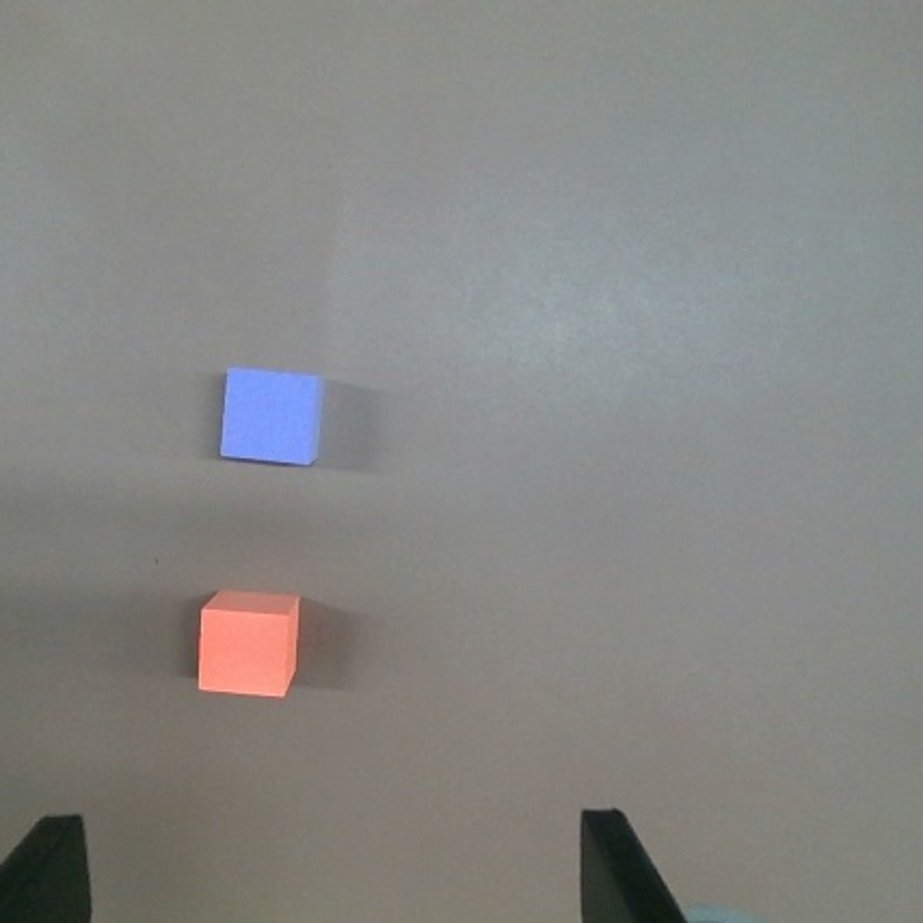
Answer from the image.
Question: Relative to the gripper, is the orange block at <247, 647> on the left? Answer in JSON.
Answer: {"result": true}

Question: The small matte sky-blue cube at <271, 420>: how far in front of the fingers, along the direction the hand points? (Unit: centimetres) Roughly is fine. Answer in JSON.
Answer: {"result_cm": 41}

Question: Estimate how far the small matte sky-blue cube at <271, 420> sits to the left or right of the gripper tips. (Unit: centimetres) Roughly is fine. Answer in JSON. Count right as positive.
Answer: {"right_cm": -7}

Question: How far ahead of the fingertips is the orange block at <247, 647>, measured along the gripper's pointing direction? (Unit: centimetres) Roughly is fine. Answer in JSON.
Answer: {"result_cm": 42}

